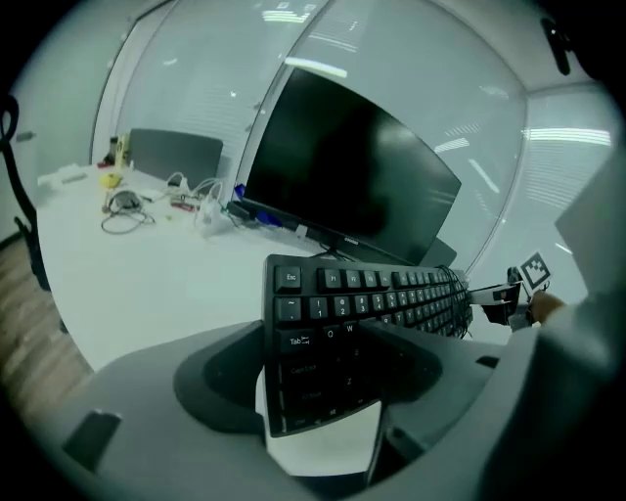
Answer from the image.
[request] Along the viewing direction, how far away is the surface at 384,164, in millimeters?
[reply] ~324 mm
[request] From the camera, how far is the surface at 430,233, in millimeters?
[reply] ~429 mm
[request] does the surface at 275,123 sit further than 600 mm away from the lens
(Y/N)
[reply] N
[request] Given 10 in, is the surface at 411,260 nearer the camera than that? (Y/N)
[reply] N
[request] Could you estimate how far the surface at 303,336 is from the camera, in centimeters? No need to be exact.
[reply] ~9 cm
